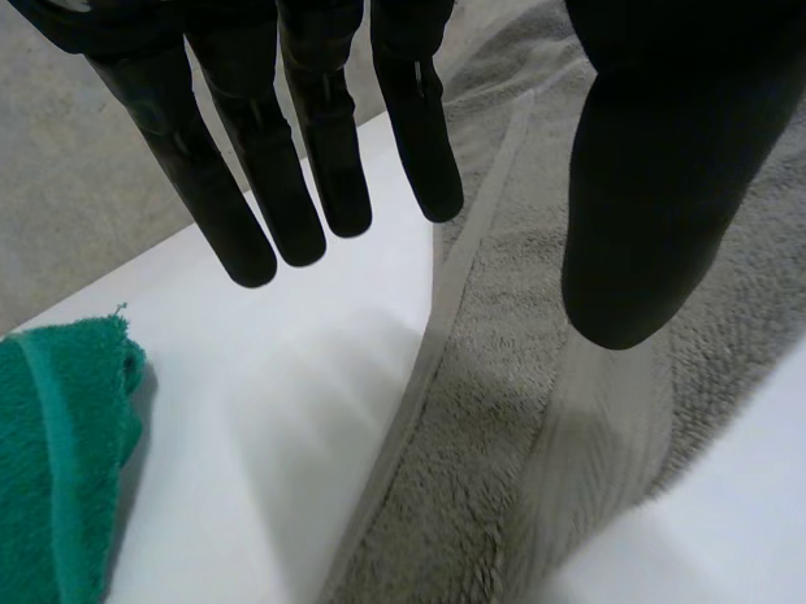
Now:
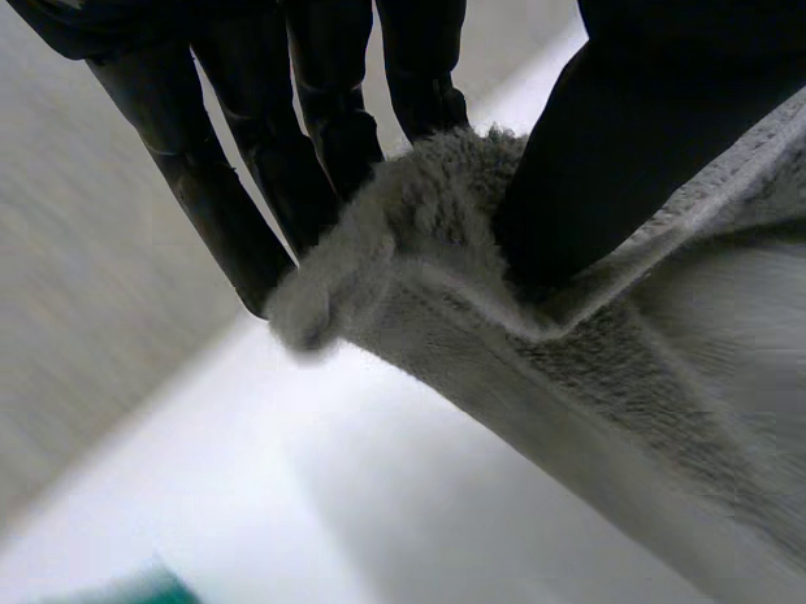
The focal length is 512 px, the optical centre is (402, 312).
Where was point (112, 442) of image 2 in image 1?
[87, 271]
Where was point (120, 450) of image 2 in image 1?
[93, 277]
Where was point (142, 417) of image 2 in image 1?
[118, 254]
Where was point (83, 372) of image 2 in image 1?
[70, 197]
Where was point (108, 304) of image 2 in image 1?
[102, 138]
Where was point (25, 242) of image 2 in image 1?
[31, 57]
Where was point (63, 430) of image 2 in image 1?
[43, 248]
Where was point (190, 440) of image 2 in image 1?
[158, 266]
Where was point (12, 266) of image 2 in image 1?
[16, 78]
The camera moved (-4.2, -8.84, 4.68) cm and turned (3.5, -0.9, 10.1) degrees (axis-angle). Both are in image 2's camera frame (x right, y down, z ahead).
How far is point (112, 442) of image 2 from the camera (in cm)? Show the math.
Same point in image 1: (87, 271)
Lens distortion: small
With the camera's turn undone = (87, 271) rotated by (-3.5, 0.9, -10.1) degrees = (98, 357)
Shift in y = 357 − 442 = -85 px
Pixels from centre = 357 − 312 = 45 px
Depth = (focal length × move down − pixels from centre × move ahead) / shift = (512 × (-8.84) − 45 × 4.68) / (-85) = (-4526.08 − 210.6) / (-85) = -4736.68 / (-85) = 55.7 cm
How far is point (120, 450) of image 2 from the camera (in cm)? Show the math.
Same point in image 1: (93, 277)
Lens distortion: small
With the camera's turn undone = (93, 277) rotated by (-3.5, 0.9, -10.1) degrees = (105, 362)
Shift in y = 362 − 450 = -88 px
Pixels from centre = 362 − 312 = 50 px
Depth = (focal length × move down − pixels from centre × move ahead) / shift = (512 × (-8.84) − 50 × 4.68) / (-88) = (-4526.08 − 234) / (-88) = -4760.08 / (-88) = 54.1 cm
